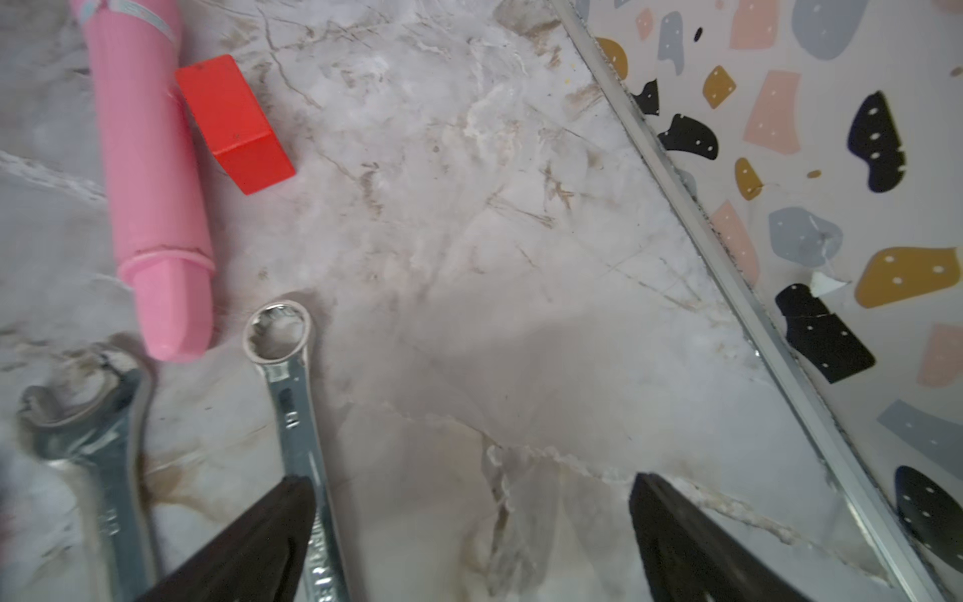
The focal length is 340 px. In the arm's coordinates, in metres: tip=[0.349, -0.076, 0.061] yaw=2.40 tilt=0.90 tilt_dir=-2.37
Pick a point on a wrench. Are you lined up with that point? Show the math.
Wrench: at (282, 362)
Where the gripper would land if lowered vertically: (466, 484)
Gap right in the image ≈ -0.082 m
Gap up in the image ≈ 0.043 m
Image right, in the arm's axes = (cos(yaw), sin(yaw)) = (cos(2.40), sin(2.40)) = (-0.737, 0.675)
Image up, in the arm's axes = (-sin(yaw), cos(yaw)) = (-0.675, -0.737)
Move = gap right · image right + gap up · image up = -0.082 · (-0.737, 0.675) + 0.043 · (-0.675, -0.737) = (0.031, -0.087) m
Goal = tip + move = (0.349, -0.076) + (0.031, -0.087) = (0.380, -0.163) m
Length of the move = √(0.031² + (-0.087)²) = 0.092 m
Lined up (within 0.02 m)? 0.092 ≥ 0.02, so no
